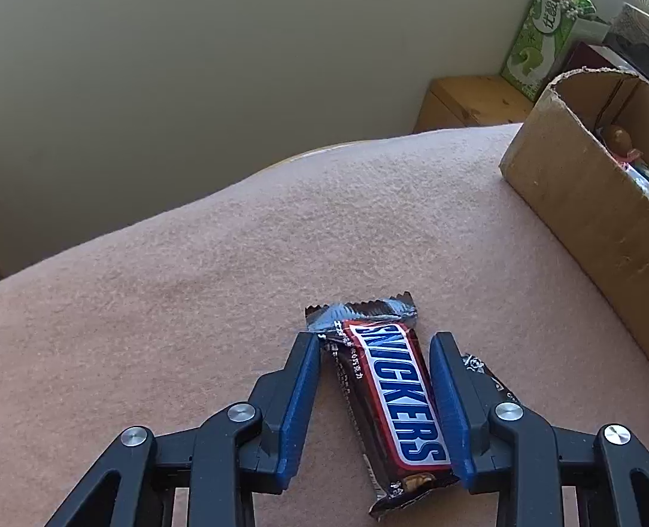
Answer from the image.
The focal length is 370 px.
the spot at (x=82, y=382) z distance from camera: 11.7 centimetres
greater camera distance (the spot at (x=473, y=142), the spot at (x=90, y=296)): the spot at (x=473, y=142)
the spot at (x=587, y=125) to the spot at (x=90, y=296) dist: 31.1 centimetres
further back: the spot at (x=587, y=125) or the spot at (x=314, y=249): the spot at (x=587, y=125)
the spot at (x=361, y=164) camera distance: 17.9 centimetres
depth to the spot at (x=399, y=133): 78.6 centimetres
true distance the spot at (x=314, y=249) to the spot at (x=361, y=164): 5.5 centimetres
